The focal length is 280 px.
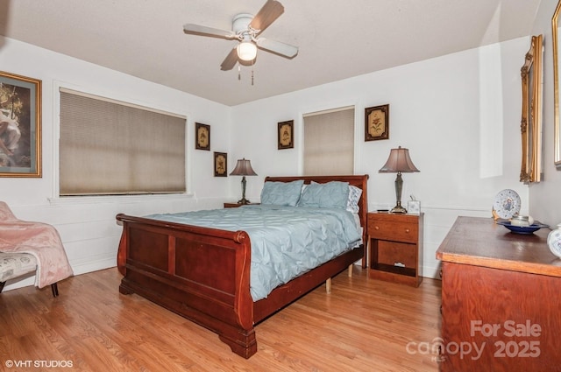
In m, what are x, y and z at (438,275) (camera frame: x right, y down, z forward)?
(1.84, 1.04, 3.27)

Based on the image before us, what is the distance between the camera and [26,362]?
1722mm

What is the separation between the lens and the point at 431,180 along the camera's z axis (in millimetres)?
3363

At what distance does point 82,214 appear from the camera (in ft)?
11.2

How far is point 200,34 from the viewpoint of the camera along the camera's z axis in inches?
89.7

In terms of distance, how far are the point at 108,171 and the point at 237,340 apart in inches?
117

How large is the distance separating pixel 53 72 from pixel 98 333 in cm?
290

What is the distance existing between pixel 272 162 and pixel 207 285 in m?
3.05

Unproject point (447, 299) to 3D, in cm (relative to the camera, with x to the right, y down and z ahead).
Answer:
(67, 46, 112)

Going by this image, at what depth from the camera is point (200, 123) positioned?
482cm

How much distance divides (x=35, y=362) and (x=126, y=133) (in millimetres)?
2884

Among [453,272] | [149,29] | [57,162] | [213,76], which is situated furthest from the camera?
[213,76]

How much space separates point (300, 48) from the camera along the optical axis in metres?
3.08

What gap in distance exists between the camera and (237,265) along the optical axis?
1.81m

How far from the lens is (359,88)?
12.7 ft

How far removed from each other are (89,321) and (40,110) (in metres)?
2.37

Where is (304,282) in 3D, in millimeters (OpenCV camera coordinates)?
(204, 816, 2381)

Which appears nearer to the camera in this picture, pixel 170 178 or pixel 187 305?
pixel 187 305

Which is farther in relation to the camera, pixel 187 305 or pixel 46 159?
pixel 46 159

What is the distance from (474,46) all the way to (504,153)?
3.94ft

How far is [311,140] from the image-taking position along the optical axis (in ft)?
14.4

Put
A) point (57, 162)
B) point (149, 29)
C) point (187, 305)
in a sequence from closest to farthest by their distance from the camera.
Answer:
point (187, 305) < point (149, 29) < point (57, 162)

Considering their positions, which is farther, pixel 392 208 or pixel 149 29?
pixel 392 208
